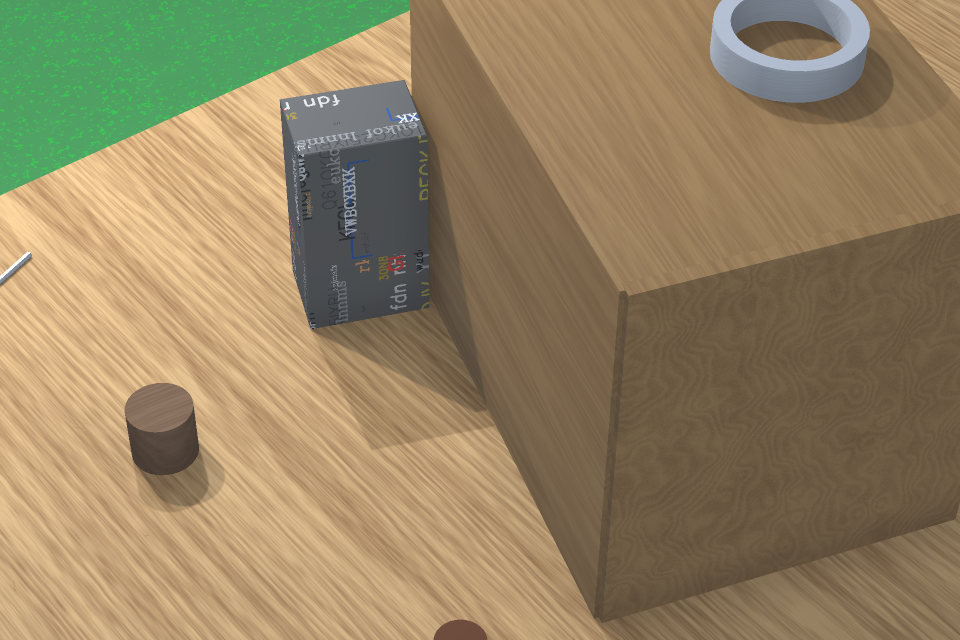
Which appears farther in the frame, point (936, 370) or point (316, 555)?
point (316, 555)

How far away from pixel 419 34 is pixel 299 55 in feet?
6.23

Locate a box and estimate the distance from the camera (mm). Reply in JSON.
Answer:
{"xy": [357, 202], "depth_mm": 1423}

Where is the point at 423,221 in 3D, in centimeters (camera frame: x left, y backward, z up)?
(4.1, -145.2, 7.2)

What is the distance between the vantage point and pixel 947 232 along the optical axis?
1.16 m

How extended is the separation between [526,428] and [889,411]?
247 millimetres

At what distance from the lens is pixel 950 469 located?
1.32m

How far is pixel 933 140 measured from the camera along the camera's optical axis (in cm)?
119.8

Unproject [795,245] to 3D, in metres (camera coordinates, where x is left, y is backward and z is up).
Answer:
(-0.180, -1.127, 0.042)

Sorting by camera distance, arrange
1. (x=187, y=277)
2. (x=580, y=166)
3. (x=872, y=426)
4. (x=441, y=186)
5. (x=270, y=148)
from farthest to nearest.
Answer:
1. (x=270, y=148)
2. (x=187, y=277)
3. (x=441, y=186)
4. (x=872, y=426)
5. (x=580, y=166)

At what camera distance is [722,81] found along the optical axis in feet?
4.07

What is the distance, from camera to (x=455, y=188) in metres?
1.38

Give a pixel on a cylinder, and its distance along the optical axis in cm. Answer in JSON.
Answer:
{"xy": [162, 428], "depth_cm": 136.2}

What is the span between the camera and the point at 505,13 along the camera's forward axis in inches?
50.78

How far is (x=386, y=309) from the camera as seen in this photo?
1503mm

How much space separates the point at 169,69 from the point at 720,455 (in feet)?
7.04

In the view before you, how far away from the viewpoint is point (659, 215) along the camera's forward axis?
114.6cm

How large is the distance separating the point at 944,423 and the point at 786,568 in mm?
146

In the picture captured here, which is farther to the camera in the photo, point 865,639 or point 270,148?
point 270,148
